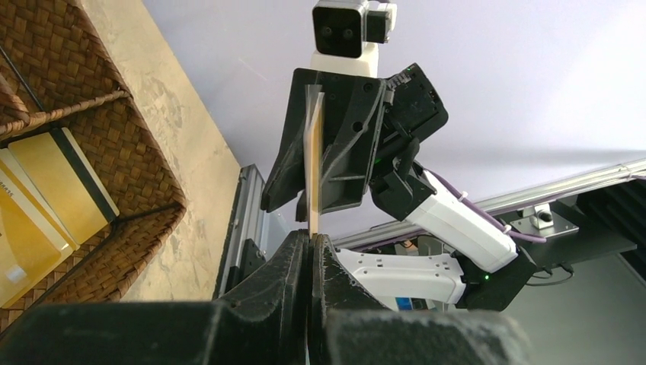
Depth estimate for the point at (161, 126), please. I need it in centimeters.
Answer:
It's 43.2 centimeters away.
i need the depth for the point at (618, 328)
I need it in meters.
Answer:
Around 2.276 meters.
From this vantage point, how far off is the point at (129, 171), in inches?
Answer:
Its depth is about 11.4 inches.
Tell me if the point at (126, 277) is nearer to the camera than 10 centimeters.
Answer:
No.
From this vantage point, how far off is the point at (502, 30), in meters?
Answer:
That's 0.566 meters.
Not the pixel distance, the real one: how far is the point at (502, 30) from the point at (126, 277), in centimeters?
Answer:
My estimate is 65.0 centimeters.
